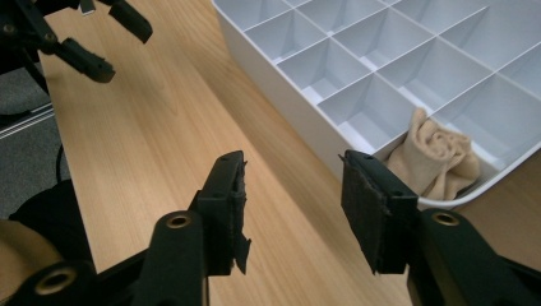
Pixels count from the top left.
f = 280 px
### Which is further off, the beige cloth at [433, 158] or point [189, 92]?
point [189, 92]

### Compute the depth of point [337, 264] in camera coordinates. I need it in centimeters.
22.2 cm

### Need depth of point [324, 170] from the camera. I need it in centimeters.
26.4 cm

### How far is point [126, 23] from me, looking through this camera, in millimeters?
267 mm

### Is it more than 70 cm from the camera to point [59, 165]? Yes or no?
yes

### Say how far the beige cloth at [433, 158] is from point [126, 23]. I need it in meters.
0.291 m

